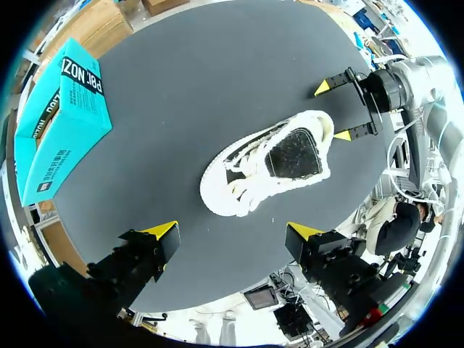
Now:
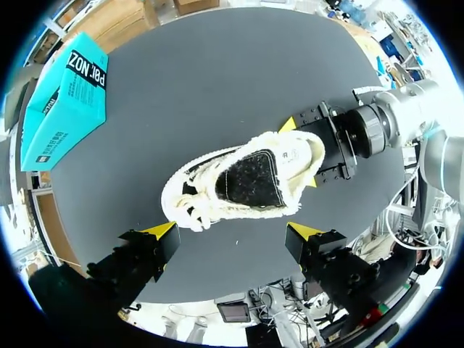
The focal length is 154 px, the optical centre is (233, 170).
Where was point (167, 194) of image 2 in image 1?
[208, 186]
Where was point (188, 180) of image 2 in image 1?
[232, 167]
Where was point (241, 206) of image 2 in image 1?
[286, 180]
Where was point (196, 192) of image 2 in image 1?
[244, 176]
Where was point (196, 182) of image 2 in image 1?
[242, 167]
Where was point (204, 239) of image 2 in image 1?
[243, 224]
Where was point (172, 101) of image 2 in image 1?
[187, 96]
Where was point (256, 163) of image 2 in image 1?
[296, 140]
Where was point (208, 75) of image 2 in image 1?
[217, 68]
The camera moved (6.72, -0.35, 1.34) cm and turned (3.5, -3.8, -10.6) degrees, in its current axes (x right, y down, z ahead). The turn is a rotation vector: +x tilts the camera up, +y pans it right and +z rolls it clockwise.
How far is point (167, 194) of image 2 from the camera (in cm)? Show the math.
Same point in image 1: (208, 186)
Lens distortion: too large to triangulate
Estimated depth ~ 20.4 cm
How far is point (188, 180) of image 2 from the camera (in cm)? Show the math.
Same point in image 1: (232, 167)
Lens distortion: small
Without the rotation = (232, 167) rotated by (-3.5, 3.8, 10.6) degrees = (242, 177)
Disparity in x = 242 - 188 = 54 px
Pixels from centre = 242 - 233 = 9 px
Depth = (focal length * move right - pixels from centre * move ahead) / disparity = (154 * 6.72 - 9 * 1.34) / 54 = (1034.88 - 12.06) / 54 = 1022.82 / 54 = 18.9 cm
